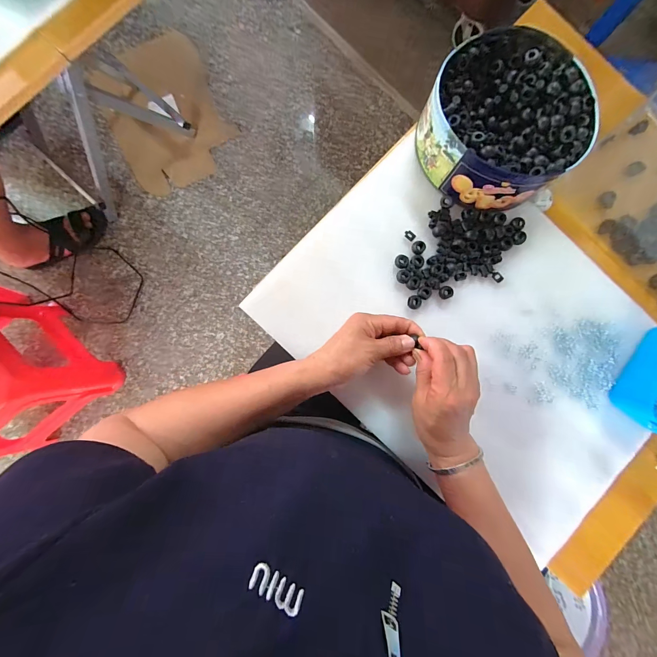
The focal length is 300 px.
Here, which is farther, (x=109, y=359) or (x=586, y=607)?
(x=109, y=359)

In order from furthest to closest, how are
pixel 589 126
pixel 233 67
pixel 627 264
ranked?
1. pixel 233 67
2. pixel 627 264
3. pixel 589 126

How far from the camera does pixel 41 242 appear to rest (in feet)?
2.680

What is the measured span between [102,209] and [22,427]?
64.8 centimetres

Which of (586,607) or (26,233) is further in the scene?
(26,233)

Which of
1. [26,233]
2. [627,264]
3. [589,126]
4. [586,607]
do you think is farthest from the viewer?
[26,233]

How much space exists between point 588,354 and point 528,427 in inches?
4.91

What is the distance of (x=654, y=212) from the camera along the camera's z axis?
424 millimetres

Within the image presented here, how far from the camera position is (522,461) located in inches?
15.60

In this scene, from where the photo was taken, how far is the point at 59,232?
0.830 m

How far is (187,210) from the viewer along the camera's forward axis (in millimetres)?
907

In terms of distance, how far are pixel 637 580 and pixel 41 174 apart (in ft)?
7.150

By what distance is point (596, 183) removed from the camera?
0.414 m

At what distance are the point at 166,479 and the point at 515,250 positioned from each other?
17.68 inches

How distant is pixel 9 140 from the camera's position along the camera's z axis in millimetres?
860

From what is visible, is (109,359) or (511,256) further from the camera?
(109,359)

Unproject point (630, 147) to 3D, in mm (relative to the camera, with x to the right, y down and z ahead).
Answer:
(416, -250, 412)

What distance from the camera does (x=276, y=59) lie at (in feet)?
3.010

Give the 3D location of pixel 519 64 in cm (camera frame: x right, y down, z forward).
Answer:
(23.4, -32.4, 36.6)

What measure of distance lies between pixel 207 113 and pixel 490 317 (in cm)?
96.1

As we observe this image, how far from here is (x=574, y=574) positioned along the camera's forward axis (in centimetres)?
40.4

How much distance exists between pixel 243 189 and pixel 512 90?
0.739 meters

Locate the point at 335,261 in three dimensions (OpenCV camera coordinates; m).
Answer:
(0.010, -0.086, 0.385)
